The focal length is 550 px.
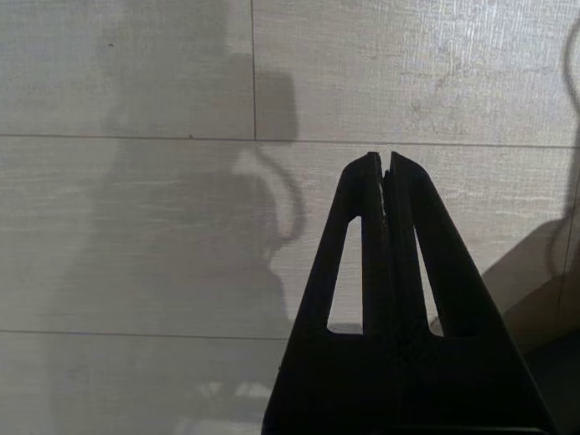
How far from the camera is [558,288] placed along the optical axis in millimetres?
494

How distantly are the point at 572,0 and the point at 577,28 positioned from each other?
2.3cm

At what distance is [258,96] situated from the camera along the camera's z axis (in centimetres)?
45.9

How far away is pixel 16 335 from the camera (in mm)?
567

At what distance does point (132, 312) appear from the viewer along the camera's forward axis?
0.54 metres

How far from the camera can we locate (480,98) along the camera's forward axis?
44.0 centimetres

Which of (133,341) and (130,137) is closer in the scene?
(130,137)

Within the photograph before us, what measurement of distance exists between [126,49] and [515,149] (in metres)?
0.34

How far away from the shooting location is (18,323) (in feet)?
1.84

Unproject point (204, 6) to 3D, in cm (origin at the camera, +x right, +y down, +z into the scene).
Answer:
(-6.7, -17.1, 43.9)

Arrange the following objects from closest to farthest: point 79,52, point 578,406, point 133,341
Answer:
point 578,406 → point 79,52 → point 133,341

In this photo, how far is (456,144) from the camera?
1.495 ft

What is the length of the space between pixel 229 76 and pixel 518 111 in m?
0.24

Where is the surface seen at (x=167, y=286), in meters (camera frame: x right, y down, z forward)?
(-0.114, 0.064, 0.531)

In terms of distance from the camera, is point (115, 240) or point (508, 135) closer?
point (508, 135)

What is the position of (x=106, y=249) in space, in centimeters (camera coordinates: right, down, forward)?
(-16.7, 2.9, 52.4)

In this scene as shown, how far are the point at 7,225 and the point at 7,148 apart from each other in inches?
2.89

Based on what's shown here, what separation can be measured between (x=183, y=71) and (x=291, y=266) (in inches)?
7.76

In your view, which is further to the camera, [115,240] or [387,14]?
[115,240]

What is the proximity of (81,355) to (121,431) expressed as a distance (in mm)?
96

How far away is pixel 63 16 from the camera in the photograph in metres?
0.45

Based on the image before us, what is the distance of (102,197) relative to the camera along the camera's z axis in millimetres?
506

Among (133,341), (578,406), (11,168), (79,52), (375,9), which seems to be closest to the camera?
(578,406)
